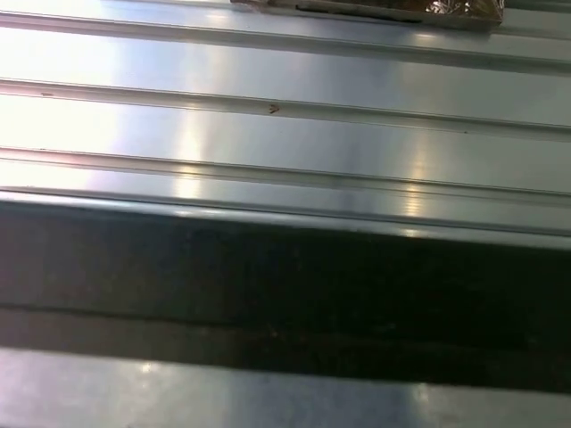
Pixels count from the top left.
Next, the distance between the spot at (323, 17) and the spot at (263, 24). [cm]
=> Approx. 3.6 cm.
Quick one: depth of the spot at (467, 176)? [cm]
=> Approx. 19.8 cm.
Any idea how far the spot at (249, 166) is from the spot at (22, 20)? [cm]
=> Approx. 15.9 cm.
